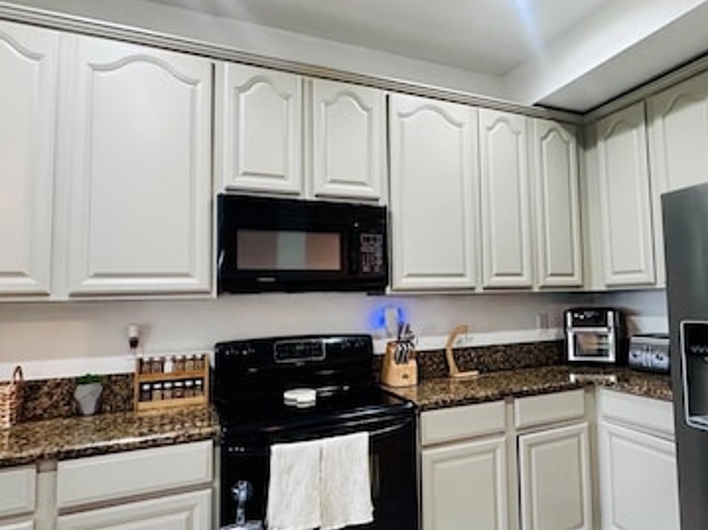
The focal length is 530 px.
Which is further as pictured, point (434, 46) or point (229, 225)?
point (434, 46)

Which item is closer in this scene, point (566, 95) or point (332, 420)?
point (332, 420)

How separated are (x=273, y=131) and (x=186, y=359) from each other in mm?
1046

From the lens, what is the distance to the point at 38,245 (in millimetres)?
2161

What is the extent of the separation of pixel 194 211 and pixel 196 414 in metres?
0.80

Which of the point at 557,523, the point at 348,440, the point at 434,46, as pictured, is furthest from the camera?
the point at 434,46

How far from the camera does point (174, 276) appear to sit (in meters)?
2.29

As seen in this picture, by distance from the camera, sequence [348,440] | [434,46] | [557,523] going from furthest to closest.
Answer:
[434,46] → [557,523] → [348,440]

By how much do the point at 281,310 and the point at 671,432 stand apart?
73.7 inches

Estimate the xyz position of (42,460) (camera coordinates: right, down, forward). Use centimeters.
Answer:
(-93, 60, 188)

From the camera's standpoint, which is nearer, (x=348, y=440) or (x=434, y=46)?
(x=348, y=440)

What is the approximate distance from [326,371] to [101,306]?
98 centimetres

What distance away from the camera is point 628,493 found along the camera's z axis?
2.33m

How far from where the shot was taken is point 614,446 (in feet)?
7.91

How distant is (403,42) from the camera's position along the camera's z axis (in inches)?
114

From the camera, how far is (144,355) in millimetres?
2499

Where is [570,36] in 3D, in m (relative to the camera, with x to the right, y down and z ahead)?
(1.13, -1.19, 2.58)

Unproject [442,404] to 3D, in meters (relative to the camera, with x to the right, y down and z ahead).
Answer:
(0.40, 0.61, 2.28)

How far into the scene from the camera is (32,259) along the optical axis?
84.9 inches

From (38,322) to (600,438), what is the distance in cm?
255

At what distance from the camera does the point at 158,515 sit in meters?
1.94

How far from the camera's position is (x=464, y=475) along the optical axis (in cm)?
230

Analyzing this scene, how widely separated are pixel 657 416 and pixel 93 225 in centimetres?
241
